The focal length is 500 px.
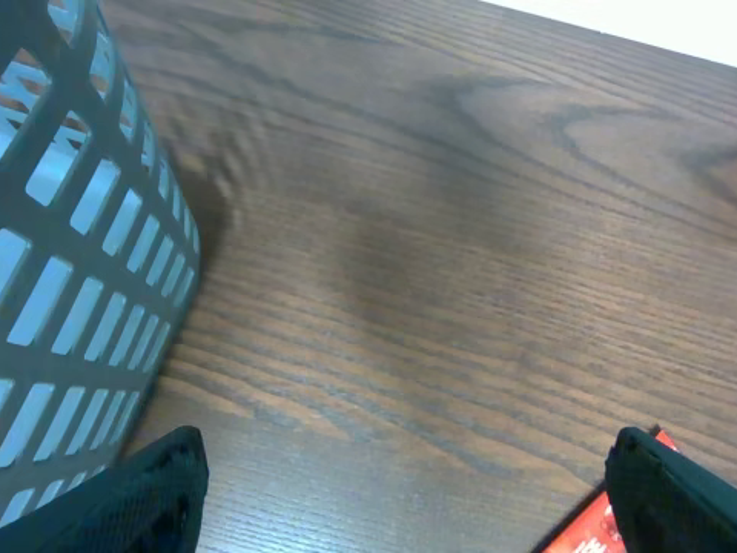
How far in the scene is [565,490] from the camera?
0.293m

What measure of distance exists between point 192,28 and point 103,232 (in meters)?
0.276

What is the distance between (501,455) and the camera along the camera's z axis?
0.298 meters

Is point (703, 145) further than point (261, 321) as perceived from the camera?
Yes

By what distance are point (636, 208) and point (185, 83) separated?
0.341m

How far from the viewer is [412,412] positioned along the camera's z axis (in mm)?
306

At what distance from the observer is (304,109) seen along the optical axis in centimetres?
36.7

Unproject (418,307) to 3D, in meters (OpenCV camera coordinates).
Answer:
(0.033, 0.021, 0.325)

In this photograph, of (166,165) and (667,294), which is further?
(667,294)

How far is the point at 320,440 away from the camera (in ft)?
0.985

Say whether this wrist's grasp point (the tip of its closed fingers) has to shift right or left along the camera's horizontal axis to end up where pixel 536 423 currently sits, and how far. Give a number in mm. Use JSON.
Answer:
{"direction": "right", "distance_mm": 99}

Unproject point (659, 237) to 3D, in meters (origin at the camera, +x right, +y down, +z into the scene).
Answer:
(0.210, -0.028, 0.342)

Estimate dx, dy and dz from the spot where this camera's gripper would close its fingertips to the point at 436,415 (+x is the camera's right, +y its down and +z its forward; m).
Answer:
(0.036, 0.052, 0.210)

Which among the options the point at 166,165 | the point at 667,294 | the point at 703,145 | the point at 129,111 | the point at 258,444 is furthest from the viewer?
the point at 703,145

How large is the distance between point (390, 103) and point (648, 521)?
33.8 centimetres

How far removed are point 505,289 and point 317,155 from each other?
0.529ft

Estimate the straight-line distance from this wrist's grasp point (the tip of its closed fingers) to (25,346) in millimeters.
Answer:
122

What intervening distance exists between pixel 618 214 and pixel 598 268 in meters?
0.046

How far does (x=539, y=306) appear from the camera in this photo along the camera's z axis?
326 mm

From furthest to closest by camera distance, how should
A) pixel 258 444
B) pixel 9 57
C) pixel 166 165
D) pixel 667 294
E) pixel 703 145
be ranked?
pixel 703 145, pixel 667 294, pixel 258 444, pixel 166 165, pixel 9 57

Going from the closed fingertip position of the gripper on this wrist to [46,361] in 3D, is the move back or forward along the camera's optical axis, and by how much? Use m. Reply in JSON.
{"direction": "forward", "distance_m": 0.072}

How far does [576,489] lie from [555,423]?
40 mm

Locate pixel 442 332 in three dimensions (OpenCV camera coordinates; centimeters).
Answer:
(4.9, 3.6, 32.0)

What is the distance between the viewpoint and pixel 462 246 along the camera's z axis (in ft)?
1.109

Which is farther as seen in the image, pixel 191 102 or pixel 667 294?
pixel 191 102

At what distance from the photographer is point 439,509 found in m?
0.290

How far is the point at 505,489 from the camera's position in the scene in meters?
0.293
